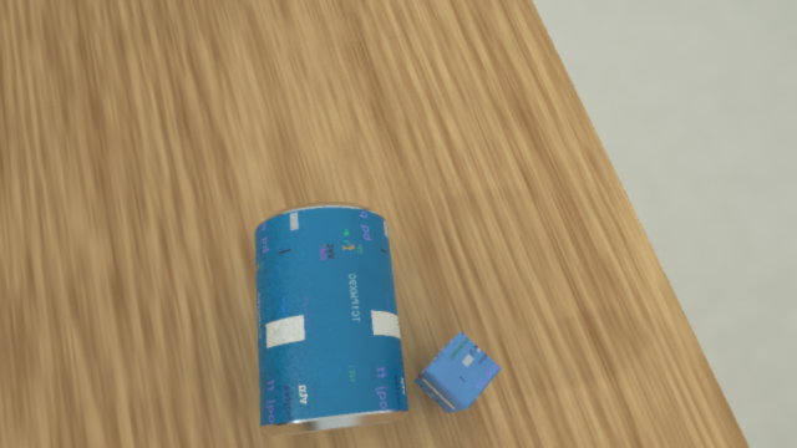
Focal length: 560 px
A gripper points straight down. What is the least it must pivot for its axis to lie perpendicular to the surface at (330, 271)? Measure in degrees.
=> 6
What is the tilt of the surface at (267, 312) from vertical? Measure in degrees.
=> 36
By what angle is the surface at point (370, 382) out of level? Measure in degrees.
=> 29
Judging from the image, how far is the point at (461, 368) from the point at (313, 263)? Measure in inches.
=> 3
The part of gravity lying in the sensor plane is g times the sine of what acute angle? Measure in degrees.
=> 21
